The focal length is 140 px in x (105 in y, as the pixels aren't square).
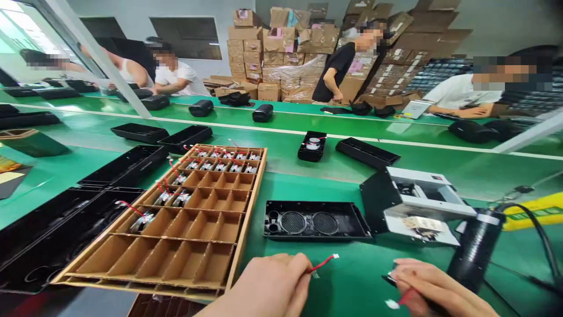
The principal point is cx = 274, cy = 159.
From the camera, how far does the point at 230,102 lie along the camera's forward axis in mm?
1167

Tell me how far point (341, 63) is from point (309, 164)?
53.96 inches

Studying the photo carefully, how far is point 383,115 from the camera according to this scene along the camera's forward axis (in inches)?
44.13

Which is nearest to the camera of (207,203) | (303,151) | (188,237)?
(188,237)

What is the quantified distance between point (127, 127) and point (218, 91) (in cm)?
299.1

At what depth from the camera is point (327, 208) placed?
0.385 metres

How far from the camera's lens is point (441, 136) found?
3.369ft

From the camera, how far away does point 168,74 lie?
1491 mm

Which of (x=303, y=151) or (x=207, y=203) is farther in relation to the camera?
(x=303, y=151)

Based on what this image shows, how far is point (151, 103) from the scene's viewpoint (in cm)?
104.5

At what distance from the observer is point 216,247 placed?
299 millimetres

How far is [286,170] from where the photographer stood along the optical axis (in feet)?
1.757

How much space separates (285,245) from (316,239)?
0.246 feet

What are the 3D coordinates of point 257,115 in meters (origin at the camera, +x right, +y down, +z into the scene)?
(-0.107, -0.369, 0.878)

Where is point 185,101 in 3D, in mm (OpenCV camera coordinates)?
(-1032, -879, 1595)

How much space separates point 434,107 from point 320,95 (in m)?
1.028

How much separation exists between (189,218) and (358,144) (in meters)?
0.734

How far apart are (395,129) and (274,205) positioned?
156.5cm

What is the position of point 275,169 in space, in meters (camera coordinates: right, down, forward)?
(0.005, 0.056, 0.534)

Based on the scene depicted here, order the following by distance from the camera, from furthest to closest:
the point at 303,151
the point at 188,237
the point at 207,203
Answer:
the point at 303,151, the point at 207,203, the point at 188,237

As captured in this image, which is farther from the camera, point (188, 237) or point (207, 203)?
point (207, 203)

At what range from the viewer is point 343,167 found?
0.584 meters
